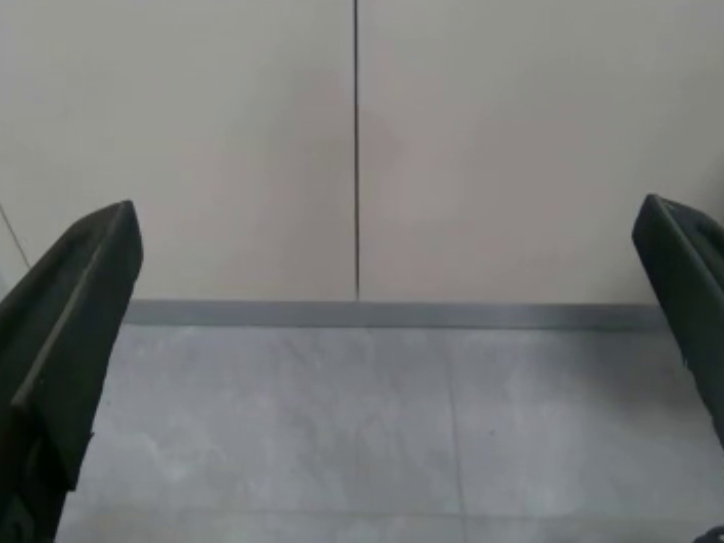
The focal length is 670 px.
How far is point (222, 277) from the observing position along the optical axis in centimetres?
86.9

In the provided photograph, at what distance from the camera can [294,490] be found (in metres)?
0.846

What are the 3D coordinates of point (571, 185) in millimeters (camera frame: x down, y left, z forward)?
(-98, -237, 761)

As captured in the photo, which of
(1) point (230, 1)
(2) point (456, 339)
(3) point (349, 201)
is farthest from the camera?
(2) point (456, 339)

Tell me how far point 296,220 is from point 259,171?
0.276 feet

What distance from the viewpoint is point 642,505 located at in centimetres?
84.2

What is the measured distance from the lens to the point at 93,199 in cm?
76.0

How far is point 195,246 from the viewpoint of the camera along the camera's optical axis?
2.710 feet

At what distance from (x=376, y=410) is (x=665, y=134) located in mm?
500

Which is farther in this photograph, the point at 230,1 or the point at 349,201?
the point at 349,201

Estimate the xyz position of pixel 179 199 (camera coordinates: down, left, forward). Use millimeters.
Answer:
(-84, 212, 769)

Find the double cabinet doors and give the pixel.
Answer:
[550,80]

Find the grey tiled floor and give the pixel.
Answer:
(366, 429)

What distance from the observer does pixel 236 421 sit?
913 mm

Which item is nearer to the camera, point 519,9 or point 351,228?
point 519,9

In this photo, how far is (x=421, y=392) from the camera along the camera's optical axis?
944 mm

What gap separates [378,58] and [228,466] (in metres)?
0.546

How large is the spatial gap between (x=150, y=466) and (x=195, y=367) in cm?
15.7

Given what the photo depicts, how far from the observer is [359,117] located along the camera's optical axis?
694 millimetres
